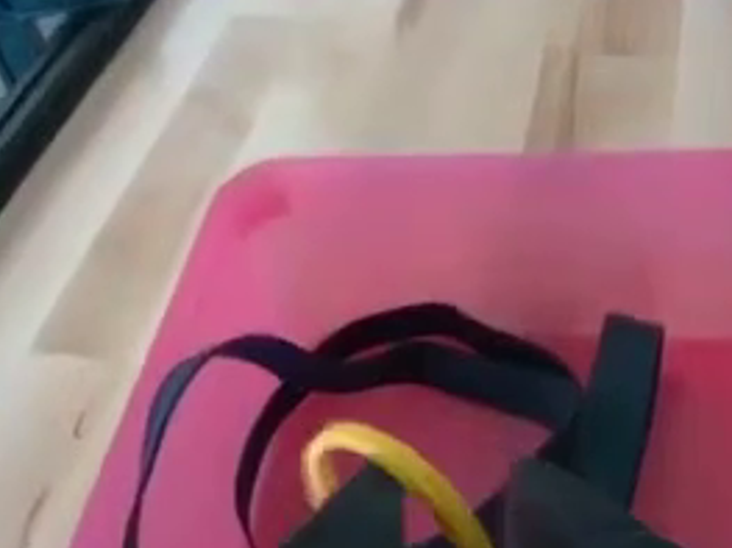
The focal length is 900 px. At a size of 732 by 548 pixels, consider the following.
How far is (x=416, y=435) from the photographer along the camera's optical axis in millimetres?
274

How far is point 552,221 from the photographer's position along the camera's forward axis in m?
0.267

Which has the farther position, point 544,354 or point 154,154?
point 154,154

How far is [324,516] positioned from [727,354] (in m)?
0.222

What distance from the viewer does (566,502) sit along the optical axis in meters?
0.090

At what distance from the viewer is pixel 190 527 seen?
26.0cm

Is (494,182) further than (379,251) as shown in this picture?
No

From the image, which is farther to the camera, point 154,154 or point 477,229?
point 154,154

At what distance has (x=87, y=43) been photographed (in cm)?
45.4

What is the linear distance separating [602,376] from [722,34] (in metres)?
0.215

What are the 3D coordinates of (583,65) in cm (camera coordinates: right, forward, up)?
(9.3, 39.4, 8.9)

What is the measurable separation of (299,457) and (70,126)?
0.760ft

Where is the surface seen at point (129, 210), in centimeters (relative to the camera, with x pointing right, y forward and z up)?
(-9.8, 37.7, 2.6)

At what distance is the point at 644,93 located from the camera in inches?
14.69

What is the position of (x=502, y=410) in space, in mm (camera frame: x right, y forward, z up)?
(42, 273, -42)

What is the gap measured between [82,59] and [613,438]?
33.1 cm

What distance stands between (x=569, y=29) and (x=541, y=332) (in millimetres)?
180

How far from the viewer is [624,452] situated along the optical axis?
230 mm

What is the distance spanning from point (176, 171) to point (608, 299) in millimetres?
196

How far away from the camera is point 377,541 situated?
3.16 inches

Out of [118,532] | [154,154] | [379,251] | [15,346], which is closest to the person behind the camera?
[118,532]

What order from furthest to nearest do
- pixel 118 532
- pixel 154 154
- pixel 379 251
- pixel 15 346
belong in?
pixel 154 154
pixel 15 346
pixel 379 251
pixel 118 532

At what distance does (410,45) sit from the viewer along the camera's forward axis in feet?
1.404
